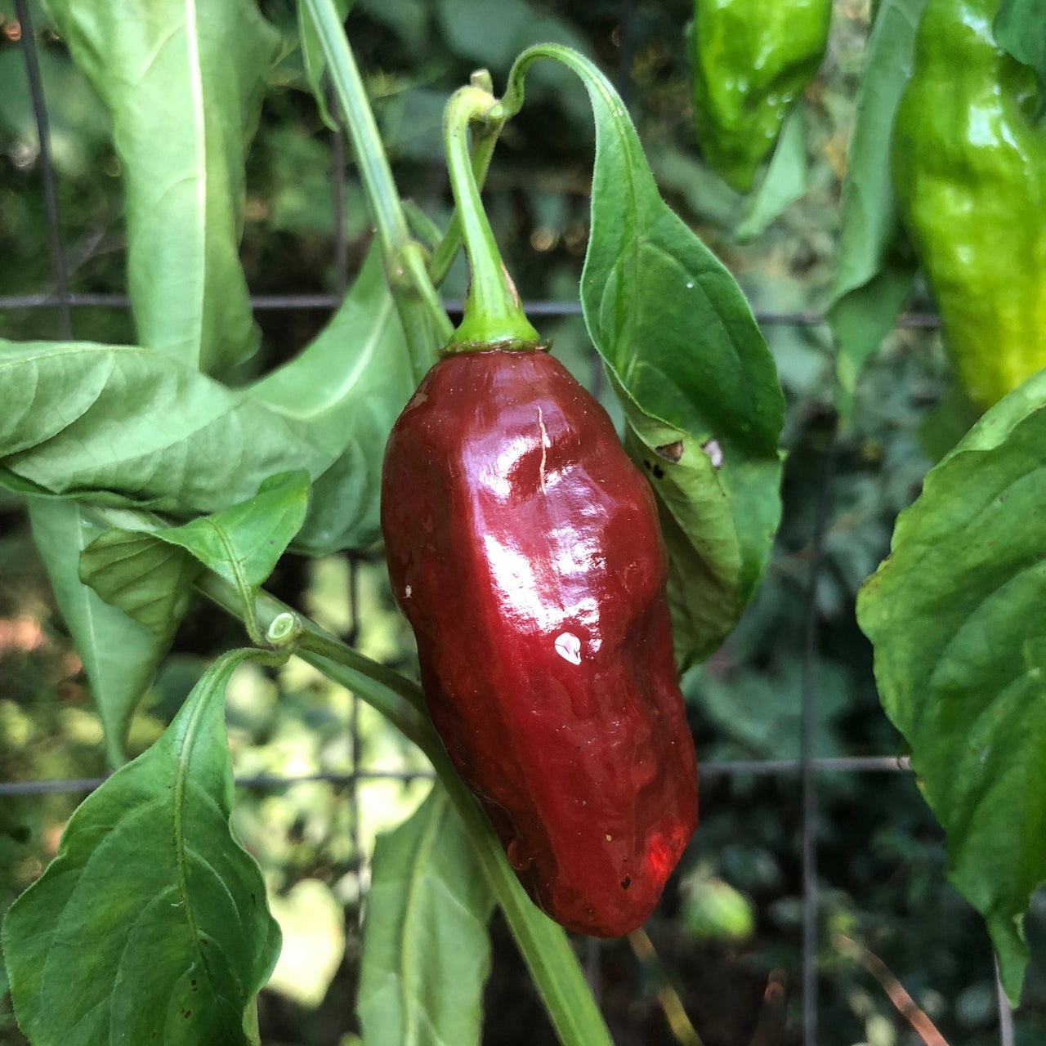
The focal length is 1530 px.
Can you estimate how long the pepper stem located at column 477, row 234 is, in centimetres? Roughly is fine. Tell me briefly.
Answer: Estimated 4 centimetres.
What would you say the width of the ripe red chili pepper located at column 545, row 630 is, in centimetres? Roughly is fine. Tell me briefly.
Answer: Probably around 3 centimetres.
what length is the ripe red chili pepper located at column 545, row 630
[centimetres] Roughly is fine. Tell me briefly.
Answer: Around 8 centimetres long.
